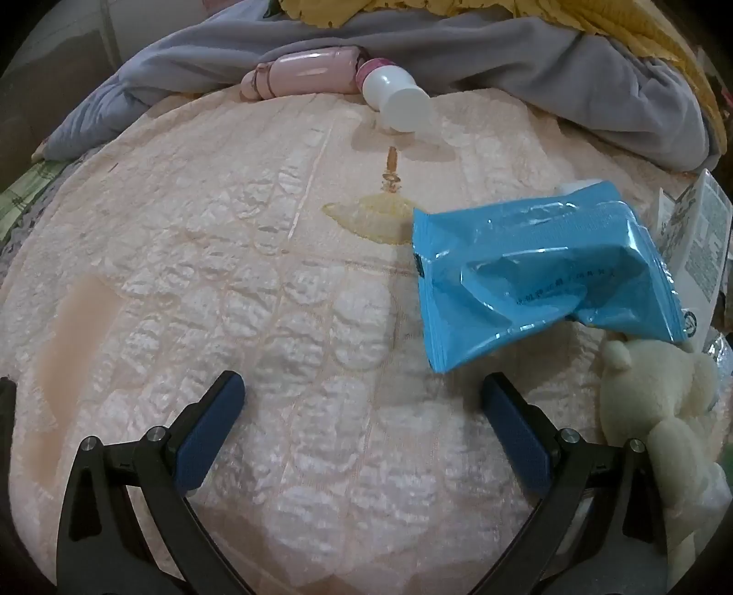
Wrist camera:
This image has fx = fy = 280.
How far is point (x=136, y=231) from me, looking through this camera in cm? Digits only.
14.8

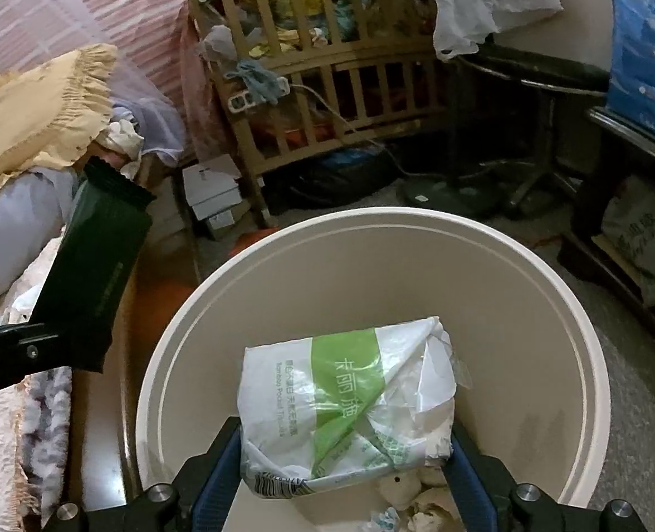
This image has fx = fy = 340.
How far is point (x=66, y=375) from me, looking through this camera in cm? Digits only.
18.5

